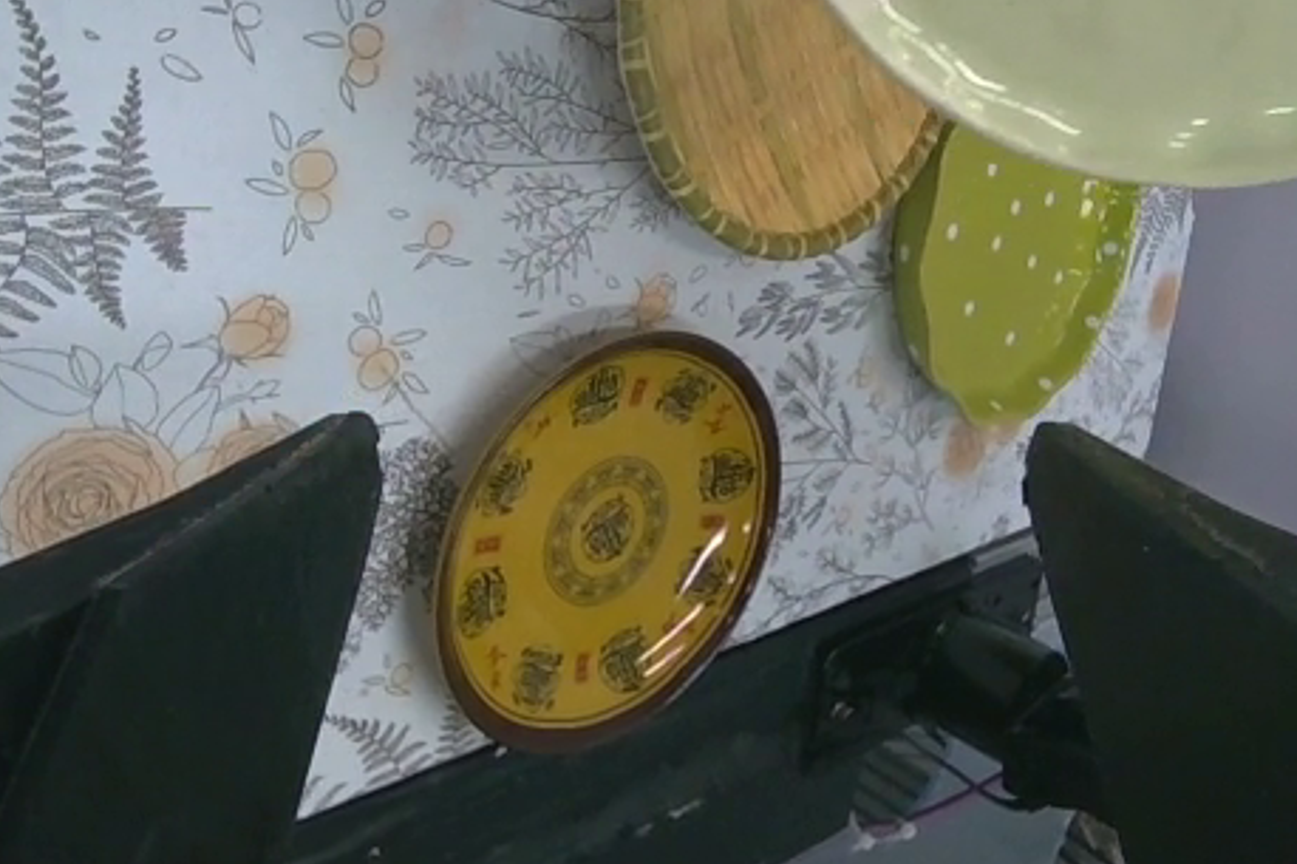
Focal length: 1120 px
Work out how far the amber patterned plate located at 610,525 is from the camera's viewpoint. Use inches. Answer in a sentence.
The camera is separated from the amber patterned plate located at 610,525 by 15.4 inches.
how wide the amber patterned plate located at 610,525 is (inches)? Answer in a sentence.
From the image, the width of the amber patterned plate located at 610,525 is estimated at 5.8 inches.
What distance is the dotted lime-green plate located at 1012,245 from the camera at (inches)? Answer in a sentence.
The dotted lime-green plate located at 1012,245 sits 20.9 inches from the camera.
